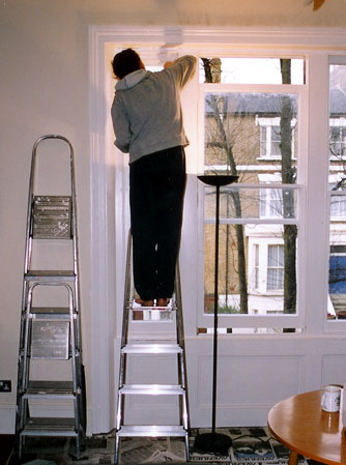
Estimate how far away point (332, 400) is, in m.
2.178
